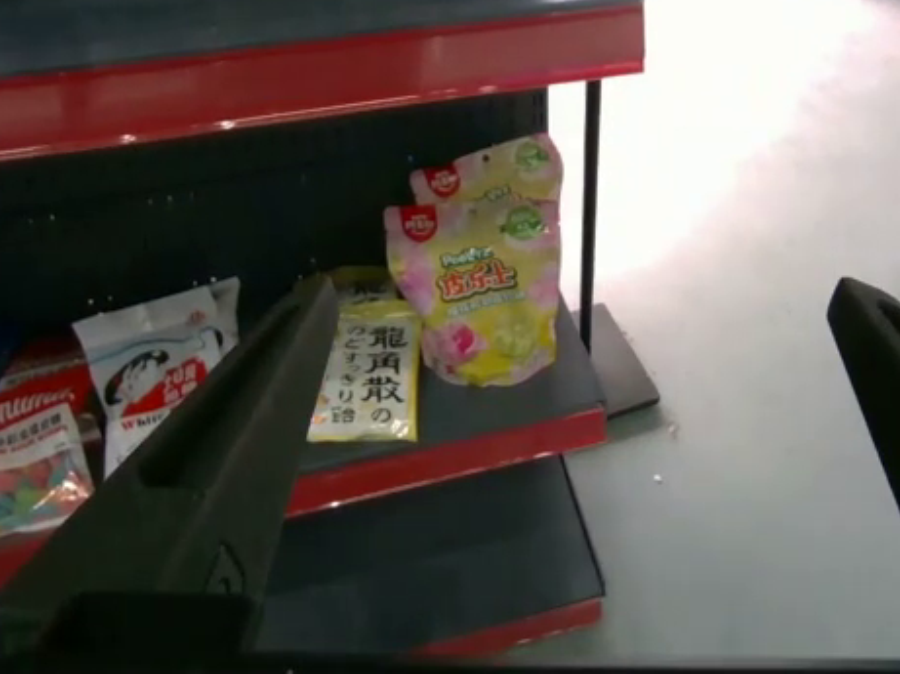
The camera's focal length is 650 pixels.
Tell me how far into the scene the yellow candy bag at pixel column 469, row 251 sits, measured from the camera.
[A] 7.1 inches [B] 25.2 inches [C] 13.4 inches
[B] 25.2 inches
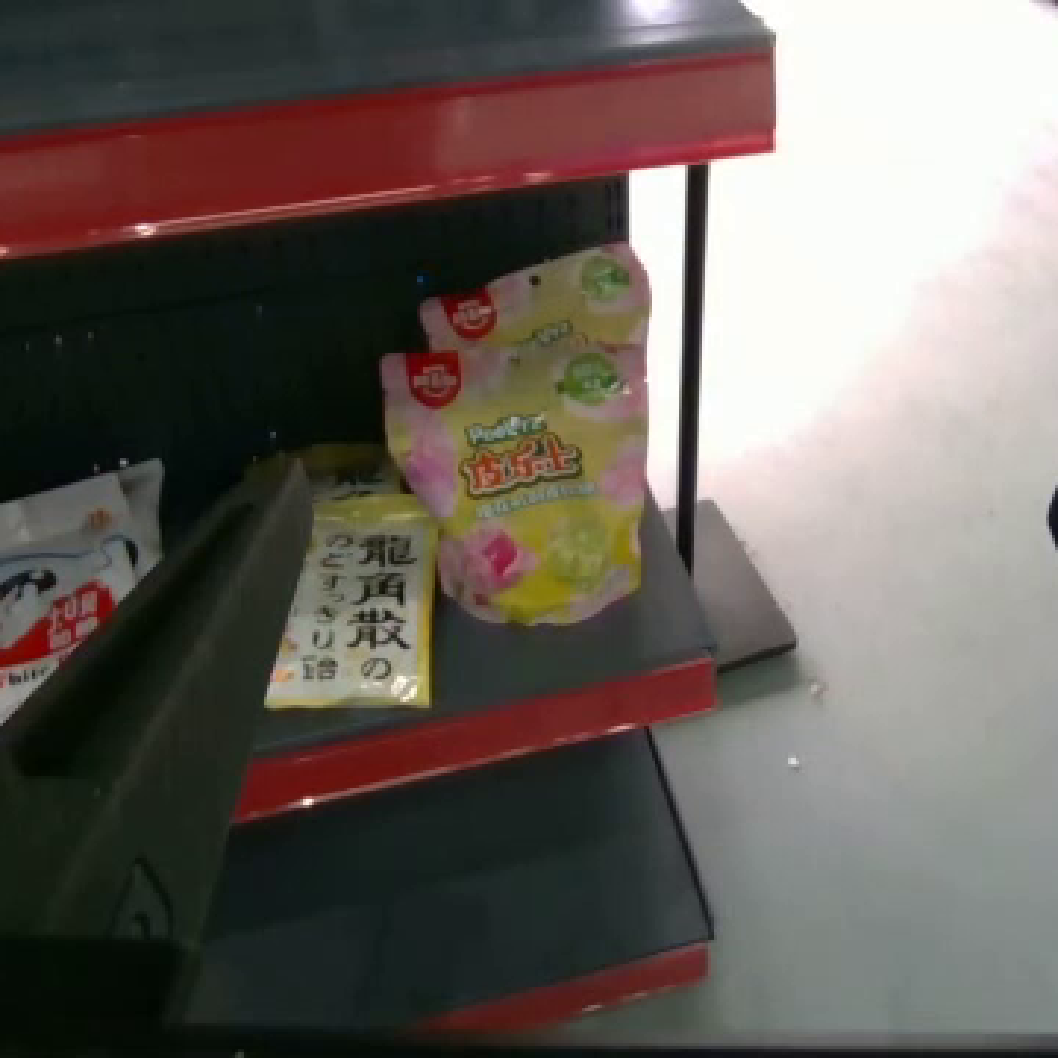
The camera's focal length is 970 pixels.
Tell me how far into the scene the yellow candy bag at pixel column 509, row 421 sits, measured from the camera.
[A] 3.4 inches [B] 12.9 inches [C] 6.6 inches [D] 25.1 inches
[D] 25.1 inches
